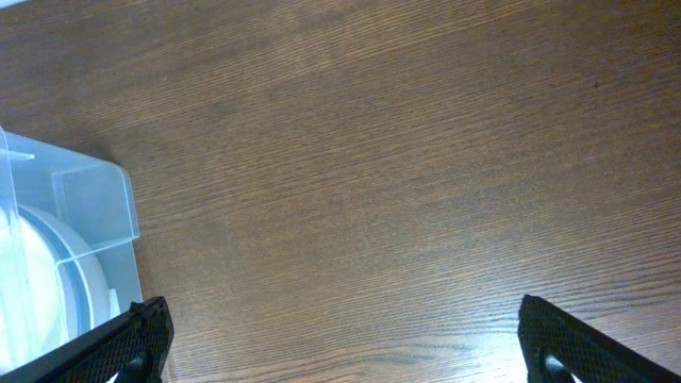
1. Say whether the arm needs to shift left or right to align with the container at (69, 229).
left
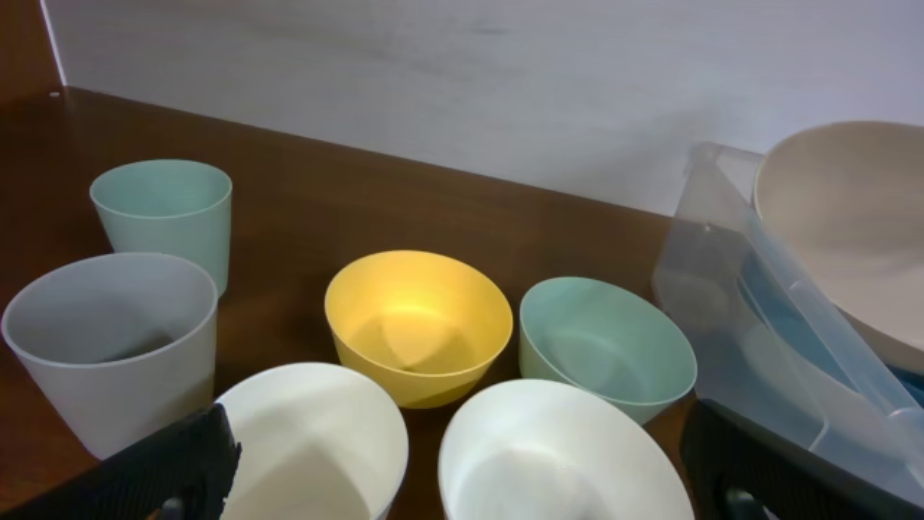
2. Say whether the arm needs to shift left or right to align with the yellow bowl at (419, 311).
left
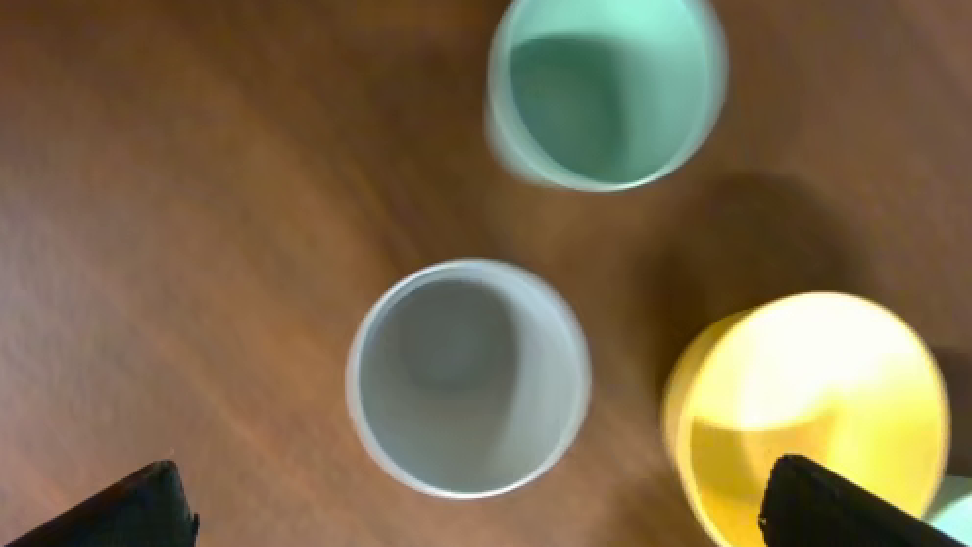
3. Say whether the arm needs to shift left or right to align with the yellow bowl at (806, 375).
right
